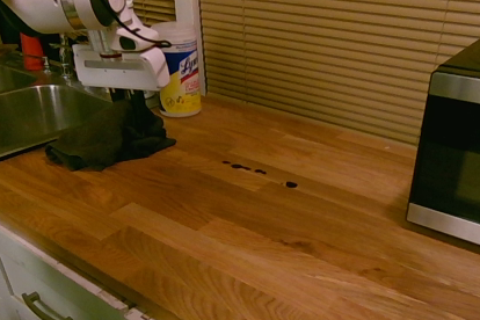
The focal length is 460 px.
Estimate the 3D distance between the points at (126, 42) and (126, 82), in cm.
9.0
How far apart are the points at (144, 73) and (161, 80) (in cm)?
3.4
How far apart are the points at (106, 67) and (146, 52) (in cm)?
10.8
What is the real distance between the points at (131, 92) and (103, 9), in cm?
20.1
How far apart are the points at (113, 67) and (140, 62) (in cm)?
6.9
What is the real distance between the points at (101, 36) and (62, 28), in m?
0.089
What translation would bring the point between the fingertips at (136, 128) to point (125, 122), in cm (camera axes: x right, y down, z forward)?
-1.8, -1.0, -1.3
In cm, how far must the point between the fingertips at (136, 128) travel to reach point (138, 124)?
2.7
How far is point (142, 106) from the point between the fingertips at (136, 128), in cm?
5.6
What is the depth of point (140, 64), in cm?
84.9
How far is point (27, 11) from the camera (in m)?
0.707
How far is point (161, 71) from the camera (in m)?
0.853
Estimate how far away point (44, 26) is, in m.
0.729
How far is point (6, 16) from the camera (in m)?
0.710
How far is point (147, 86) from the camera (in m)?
0.867
